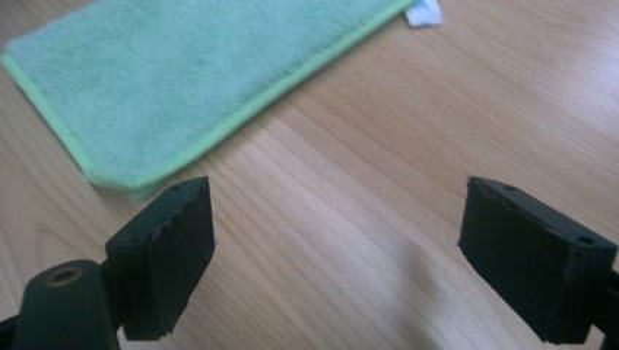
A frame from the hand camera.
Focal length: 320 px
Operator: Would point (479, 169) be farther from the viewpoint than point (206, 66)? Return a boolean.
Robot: False
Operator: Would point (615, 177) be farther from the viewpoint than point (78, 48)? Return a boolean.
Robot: False
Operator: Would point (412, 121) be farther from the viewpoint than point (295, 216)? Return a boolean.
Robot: True
